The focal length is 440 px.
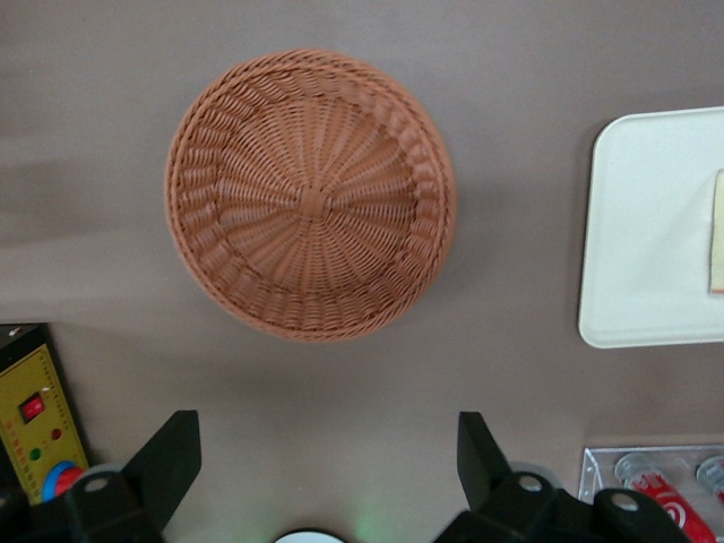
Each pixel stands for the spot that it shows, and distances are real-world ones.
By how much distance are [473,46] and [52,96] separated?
442 mm

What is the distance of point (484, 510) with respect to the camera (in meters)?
0.091

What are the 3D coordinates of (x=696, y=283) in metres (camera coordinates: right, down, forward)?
(0.382, 0.007, 0.503)

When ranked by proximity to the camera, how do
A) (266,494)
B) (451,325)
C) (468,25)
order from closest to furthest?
(468,25)
(451,325)
(266,494)

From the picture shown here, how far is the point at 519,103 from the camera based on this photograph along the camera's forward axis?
447mm

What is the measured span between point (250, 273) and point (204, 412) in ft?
0.753

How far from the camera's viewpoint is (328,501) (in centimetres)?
64.6

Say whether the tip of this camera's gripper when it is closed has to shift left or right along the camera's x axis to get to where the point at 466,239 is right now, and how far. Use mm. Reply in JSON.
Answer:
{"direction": "right", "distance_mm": 127}

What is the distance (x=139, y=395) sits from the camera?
59.4 centimetres

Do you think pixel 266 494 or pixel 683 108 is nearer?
pixel 683 108

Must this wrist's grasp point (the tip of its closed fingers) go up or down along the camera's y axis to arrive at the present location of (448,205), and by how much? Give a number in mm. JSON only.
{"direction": "up", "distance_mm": 122}

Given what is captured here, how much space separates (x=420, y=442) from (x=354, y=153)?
394mm

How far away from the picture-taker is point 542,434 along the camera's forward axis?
0.587m

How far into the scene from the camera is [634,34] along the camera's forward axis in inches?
16.58

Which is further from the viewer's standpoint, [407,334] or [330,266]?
[407,334]

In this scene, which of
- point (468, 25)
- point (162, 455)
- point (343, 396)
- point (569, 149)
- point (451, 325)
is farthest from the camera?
point (343, 396)

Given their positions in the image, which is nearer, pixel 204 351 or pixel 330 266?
pixel 330 266

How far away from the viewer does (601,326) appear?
52.7 cm

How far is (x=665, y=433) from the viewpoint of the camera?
0.578 m

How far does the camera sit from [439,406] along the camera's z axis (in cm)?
57.9

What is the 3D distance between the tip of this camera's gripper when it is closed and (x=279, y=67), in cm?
33.8

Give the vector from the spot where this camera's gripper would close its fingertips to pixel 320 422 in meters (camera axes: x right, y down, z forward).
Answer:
(-0.048, 0.145, 0.432)

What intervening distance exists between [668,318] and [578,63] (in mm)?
313

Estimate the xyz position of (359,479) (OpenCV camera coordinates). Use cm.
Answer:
(-0.9, 29.0, 62.8)

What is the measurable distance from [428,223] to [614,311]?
261 mm

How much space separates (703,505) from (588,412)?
20.2cm

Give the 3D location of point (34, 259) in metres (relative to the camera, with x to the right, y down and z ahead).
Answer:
(-0.403, -0.022, 0.531)
